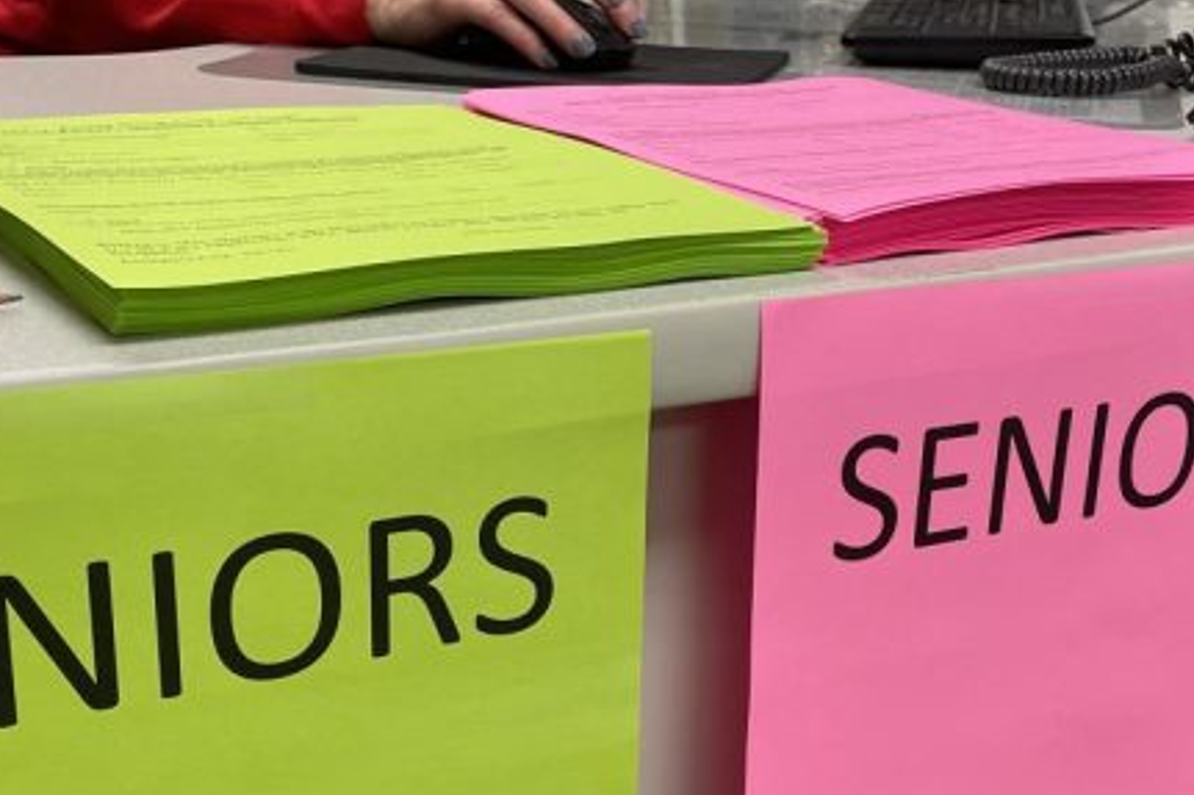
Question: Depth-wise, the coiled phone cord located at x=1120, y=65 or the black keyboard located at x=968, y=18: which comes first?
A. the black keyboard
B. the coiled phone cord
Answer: B

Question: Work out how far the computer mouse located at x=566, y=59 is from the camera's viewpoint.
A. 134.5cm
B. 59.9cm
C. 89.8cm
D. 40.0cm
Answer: A

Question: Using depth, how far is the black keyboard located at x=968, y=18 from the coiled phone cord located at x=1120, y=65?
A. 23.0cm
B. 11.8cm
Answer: A

